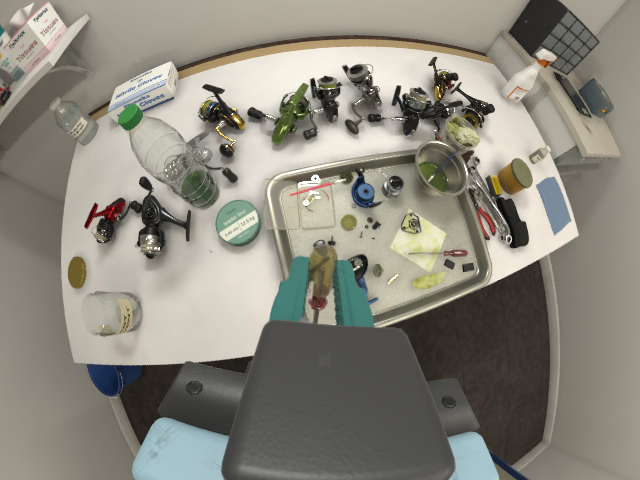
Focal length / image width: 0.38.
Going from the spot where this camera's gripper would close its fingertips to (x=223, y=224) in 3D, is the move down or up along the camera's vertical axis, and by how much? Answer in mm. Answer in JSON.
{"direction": "up", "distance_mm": 49}

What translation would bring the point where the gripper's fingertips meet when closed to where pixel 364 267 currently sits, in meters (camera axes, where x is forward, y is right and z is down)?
(0.273, 0.081, 0.031)

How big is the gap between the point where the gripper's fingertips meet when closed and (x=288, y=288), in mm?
50

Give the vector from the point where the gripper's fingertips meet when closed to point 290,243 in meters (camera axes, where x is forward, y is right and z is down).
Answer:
(0.278, -0.056, -0.014)

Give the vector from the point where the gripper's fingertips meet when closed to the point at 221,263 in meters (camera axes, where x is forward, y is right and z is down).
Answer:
(0.267, -0.190, 0.025)

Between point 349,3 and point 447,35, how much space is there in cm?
42.9

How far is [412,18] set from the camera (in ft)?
1.764

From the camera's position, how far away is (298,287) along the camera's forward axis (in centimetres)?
12.3

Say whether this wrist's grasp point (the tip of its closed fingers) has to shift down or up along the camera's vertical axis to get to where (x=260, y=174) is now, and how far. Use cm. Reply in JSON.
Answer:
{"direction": "up", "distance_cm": 15.5}

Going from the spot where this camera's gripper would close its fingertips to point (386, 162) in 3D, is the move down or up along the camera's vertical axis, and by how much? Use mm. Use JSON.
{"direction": "up", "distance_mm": 183}

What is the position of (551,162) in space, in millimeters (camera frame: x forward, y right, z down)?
(549, 830, -278)

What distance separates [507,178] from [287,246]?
56.1cm

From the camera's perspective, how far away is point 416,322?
1.155m

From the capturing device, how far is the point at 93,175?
0.459m

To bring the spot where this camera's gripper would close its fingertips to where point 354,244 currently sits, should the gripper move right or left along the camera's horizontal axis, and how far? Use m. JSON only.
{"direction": "right", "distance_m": 0.064}

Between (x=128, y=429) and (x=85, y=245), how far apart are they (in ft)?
4.757

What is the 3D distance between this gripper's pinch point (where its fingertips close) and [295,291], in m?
0.051

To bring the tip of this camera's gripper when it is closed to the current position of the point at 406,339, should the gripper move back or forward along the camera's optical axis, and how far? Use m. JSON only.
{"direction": "back", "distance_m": 0.122}

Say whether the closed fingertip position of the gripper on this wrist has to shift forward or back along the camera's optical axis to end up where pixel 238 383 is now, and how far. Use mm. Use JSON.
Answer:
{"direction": "back", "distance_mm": 115}

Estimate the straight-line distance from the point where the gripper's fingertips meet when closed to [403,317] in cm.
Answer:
30.3
